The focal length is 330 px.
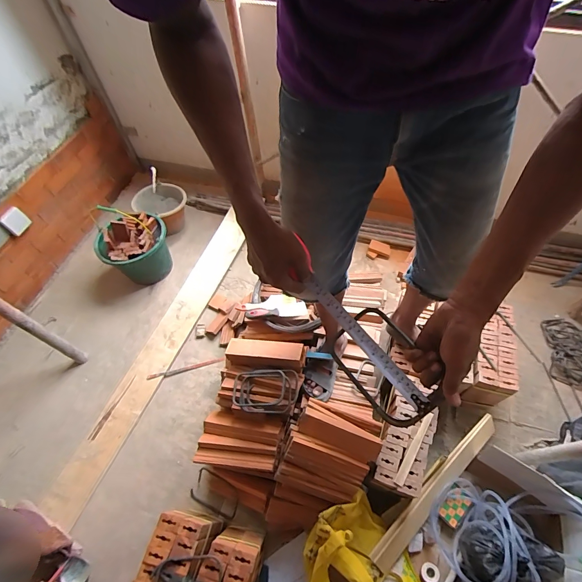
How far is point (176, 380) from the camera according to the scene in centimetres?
132.4

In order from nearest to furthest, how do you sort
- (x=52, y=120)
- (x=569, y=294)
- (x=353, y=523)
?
1. (x=353, y=523)
2. (x=569, y=294)
3. (x=52, y=120)

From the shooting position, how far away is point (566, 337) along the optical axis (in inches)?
50.75

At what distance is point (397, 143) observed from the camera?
514mm

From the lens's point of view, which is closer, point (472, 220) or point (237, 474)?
point (472, 220)

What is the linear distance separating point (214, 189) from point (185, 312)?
2.425 feet

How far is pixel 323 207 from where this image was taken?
0.60 metres

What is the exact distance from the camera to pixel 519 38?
1.348ft

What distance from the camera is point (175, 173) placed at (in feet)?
5.79

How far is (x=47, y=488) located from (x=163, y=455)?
1.264 feet

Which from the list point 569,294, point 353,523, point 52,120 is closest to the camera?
point 353,523

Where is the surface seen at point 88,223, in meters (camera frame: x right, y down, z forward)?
(-1.066, -0.348, 1.845)

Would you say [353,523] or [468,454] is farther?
[468,454]

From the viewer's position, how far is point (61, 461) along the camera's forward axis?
119.5cm

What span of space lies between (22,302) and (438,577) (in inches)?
74.82

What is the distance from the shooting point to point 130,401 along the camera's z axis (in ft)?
4.20

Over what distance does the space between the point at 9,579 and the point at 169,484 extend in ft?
1.39

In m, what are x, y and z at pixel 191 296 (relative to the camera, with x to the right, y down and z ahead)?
(-0.449, 0.030, 1.538)

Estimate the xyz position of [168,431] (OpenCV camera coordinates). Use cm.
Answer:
(-45.3, 52.9, 122.4)

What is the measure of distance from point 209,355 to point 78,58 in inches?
56.21

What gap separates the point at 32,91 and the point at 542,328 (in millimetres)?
2358

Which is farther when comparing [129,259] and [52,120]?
[52,120]

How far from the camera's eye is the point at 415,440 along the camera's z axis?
0.94 m
